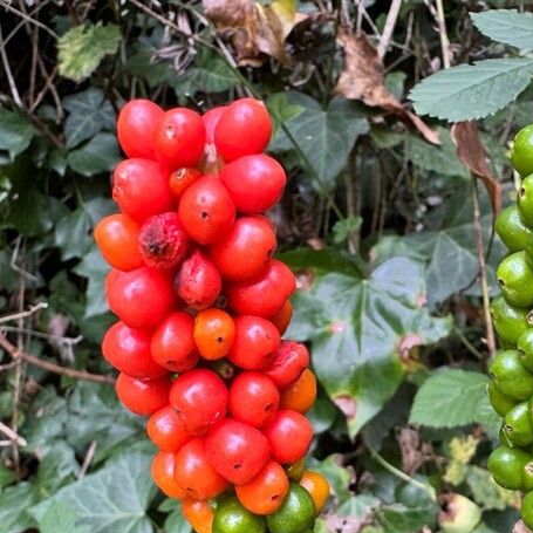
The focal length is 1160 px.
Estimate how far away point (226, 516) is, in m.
0.180
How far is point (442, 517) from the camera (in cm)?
28.3
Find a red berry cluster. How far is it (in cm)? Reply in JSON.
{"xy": [204, 306], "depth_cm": 16.9}
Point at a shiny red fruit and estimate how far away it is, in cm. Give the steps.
Location: (139, 296)
Edge pixels: (106, 286), (175, 306)
Size in the image = √((175 - 106)² + (306 - 286)²) = 72 px
True size ≈ 1.0 cm
Distance = focal length × true size / size in the image = 1160 × 1.0 / 72 = 16.1 cm
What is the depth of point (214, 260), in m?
0.169
